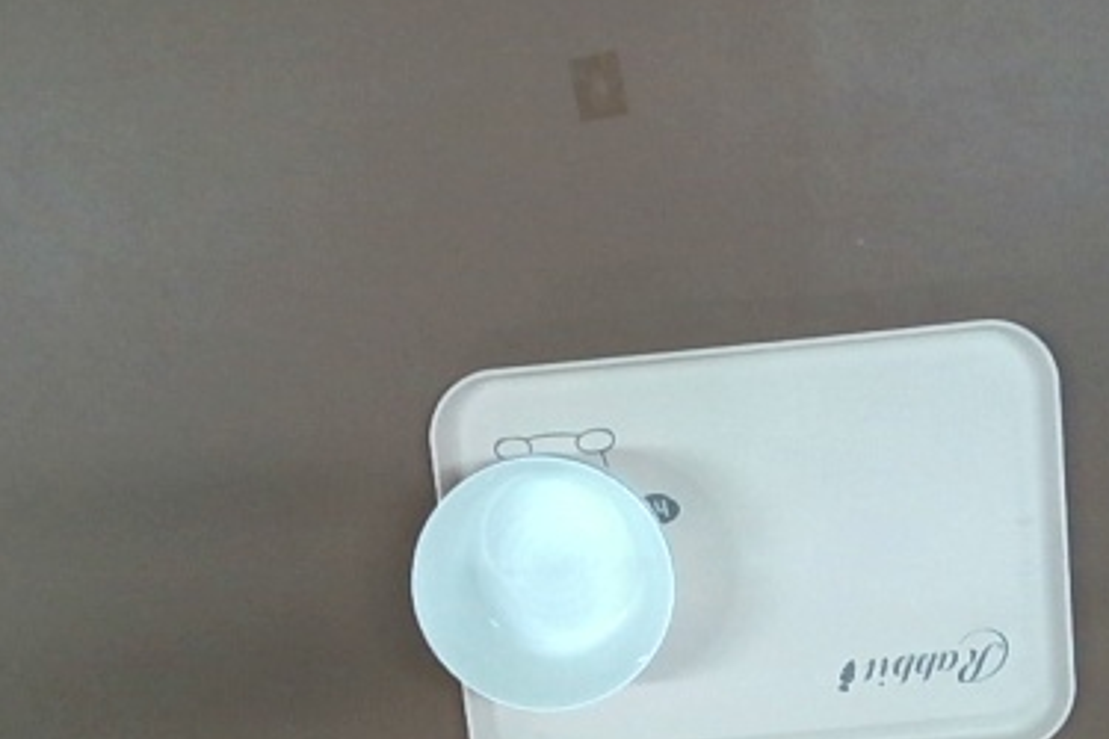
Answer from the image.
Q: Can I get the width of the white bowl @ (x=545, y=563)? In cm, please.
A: 11.9 centimeters
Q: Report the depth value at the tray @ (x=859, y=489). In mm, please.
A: 566 millimeters
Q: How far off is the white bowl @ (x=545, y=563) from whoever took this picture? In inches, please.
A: 22.1 inches
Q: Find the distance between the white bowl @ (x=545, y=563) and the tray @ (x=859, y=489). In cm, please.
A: 15.8 centimeters
